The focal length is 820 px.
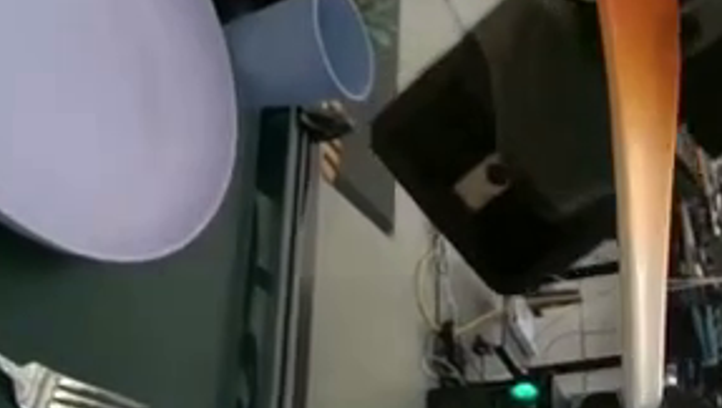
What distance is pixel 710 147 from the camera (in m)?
0.196

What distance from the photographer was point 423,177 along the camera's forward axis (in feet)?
0.713

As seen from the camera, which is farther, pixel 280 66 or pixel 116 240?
pixel 280 66

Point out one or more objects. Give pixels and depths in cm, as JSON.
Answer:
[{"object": "spoon", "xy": [630, 71], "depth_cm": 10.6}, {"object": "cup", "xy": [308, 39], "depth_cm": 63.7}]

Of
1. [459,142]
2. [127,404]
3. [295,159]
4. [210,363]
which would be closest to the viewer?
[459,142]

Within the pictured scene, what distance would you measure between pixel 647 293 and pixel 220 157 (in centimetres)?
51.7

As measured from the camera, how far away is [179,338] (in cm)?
58.5

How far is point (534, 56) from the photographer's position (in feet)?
0.597

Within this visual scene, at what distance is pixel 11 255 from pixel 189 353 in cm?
15.0

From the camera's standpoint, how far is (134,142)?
1.879ft

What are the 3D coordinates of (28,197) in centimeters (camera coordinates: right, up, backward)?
(-17.2, 0.1, -48.5)

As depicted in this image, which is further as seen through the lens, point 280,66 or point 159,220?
point 280,66

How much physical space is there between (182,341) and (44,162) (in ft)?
0.485

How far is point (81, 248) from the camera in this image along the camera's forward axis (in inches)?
18.99

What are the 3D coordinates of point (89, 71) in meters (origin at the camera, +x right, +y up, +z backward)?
(-0.163, 0.080, -0.567)

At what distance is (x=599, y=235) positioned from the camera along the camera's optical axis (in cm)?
20.1

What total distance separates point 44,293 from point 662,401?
1.479 feet

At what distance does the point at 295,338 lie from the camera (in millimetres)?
652
